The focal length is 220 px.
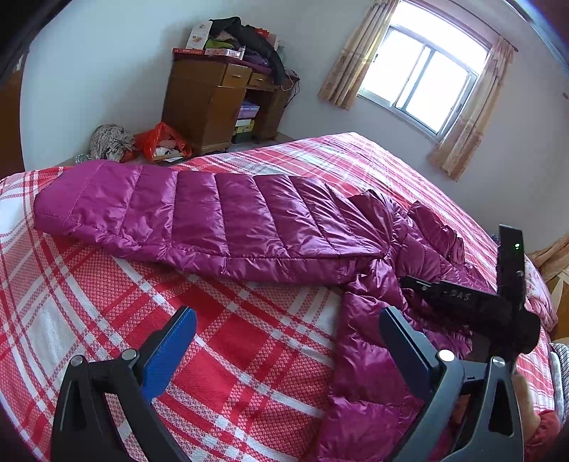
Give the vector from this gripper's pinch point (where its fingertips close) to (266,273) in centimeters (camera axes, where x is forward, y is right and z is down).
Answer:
(4.9, -1.7, -1.1)

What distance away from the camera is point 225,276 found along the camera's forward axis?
0.548 ft

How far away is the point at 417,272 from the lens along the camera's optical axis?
251 millimetres

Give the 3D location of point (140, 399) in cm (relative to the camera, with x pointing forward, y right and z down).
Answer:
(4.3, -4.5, 4.7)

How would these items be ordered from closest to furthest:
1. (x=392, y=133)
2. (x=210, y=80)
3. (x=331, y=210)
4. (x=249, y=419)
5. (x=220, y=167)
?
(x=249, y=419) < (x=331, y=210) < (x=220, y=167) < (x=210, y=80) < (x=392, y=133)

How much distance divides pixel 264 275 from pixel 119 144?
5.207 feet

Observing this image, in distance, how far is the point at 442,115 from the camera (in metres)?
1.47

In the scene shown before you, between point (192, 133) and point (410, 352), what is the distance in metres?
1.71

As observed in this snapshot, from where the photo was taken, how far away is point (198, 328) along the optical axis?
139mm

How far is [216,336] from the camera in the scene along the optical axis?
0.460 ft

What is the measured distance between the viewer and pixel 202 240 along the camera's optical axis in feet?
0.58

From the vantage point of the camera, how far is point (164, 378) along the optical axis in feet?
0.22

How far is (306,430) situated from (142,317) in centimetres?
13.6

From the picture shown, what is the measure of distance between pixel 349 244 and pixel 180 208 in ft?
0.58

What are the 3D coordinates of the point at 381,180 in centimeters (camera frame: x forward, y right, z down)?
(57.0, 27.1, -18.7)

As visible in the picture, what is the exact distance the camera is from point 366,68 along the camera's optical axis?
147.4cm

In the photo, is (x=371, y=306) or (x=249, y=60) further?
(x=249, y=60)

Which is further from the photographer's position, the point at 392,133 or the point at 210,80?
the point at 392,133

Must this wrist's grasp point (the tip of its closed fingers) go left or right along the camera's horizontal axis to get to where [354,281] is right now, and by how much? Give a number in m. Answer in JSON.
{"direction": "right", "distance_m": 0.066}

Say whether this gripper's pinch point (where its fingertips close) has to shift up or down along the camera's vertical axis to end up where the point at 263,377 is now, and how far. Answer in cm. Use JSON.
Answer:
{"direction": "down", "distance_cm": 5.6}

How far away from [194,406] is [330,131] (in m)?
2.36

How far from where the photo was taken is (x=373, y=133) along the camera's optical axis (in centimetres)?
184.6

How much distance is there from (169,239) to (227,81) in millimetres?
1471

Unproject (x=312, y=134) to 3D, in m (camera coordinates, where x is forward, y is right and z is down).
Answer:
(2.112, 0.272, -1.189)

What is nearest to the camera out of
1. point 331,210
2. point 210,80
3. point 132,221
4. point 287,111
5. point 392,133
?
point 132,221

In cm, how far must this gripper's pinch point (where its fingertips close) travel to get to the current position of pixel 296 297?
5.8

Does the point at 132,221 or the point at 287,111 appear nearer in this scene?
the point at 132,221
